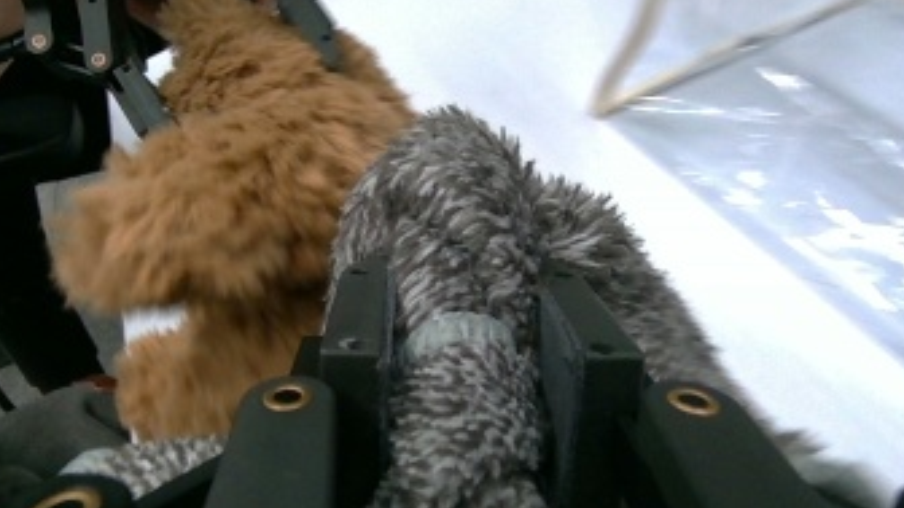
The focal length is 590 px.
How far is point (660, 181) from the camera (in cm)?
30.1
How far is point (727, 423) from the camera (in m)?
0.063
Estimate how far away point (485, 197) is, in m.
0.105
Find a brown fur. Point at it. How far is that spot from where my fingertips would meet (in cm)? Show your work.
Where the fingertips would meet: at (444, 295), depth ≈ 11.2 cm
Brown fur: at (203, 227), depth ≈ 16.3 cm
Ahead = object depth − fingertip depth = 16.3 − 11.2 = 5.1 cm
Right of the fingertips ≈ -6.3 cm
Down from the fingertips ≈ -1.6 cm
Straight-line distance = √(ahead² + right² + down²) = √(5.1² + (-6.3)² + (-1.6)²) = 8.3 cm
